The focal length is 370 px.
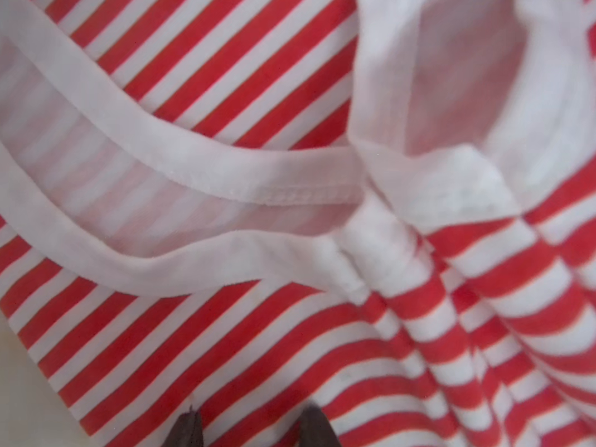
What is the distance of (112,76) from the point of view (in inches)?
3.33

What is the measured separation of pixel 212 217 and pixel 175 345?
0.03m

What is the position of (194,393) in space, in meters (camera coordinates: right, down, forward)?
(-0.028, 0.042, 0.094)

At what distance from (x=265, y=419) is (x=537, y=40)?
3.75 inches

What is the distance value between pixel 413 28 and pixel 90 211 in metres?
0.08

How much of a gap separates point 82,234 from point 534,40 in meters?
0.10

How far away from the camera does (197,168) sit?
0.09 meters

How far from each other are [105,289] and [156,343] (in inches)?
0.73

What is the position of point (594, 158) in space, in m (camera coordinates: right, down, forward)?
(0.052, -0.011, 0.075)

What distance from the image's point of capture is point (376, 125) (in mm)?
81

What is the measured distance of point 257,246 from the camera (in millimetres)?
85

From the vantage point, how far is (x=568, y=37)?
7.5 cm

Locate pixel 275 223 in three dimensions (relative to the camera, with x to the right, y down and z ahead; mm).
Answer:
(-6, 0, 88)

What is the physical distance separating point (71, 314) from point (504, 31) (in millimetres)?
115

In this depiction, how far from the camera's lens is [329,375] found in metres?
0.09

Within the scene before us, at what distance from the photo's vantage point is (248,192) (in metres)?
0.09

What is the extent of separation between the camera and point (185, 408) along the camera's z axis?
0.312ft

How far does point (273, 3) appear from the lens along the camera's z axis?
0.269 ft
